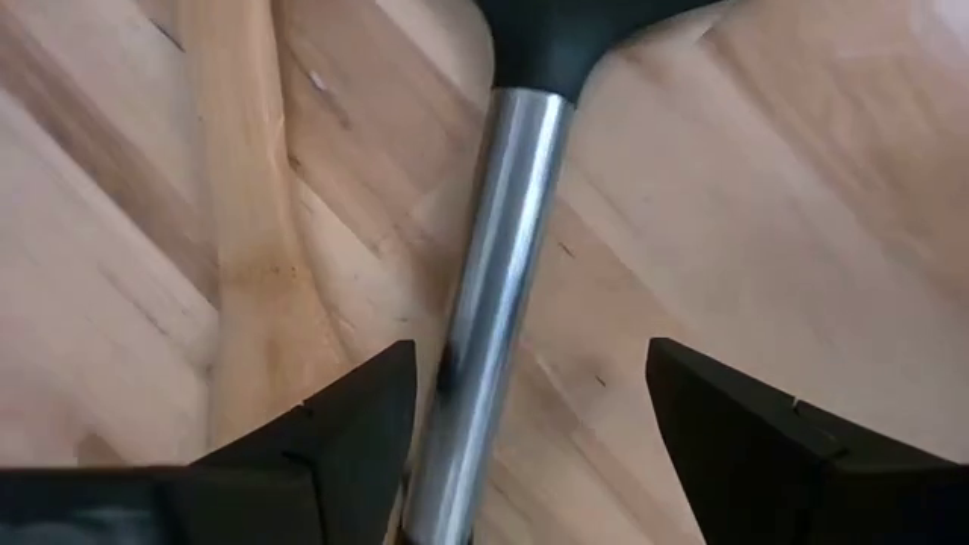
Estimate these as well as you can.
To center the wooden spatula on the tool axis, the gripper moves 6.5 centimeters left and 0.9 centimeters down.
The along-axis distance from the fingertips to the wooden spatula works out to 1.4 centimeters.
